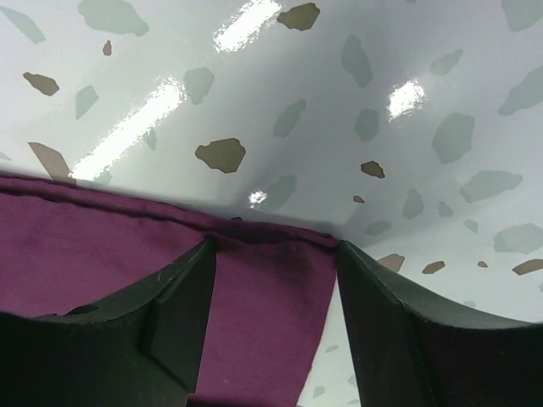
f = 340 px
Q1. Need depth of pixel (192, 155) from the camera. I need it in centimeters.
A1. 13.3

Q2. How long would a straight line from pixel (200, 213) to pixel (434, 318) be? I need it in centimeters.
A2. 10.5

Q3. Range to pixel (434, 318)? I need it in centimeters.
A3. 6.8

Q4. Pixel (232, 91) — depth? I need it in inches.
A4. 4.6

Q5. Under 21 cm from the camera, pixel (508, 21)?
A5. yes

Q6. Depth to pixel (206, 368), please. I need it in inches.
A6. 8.0

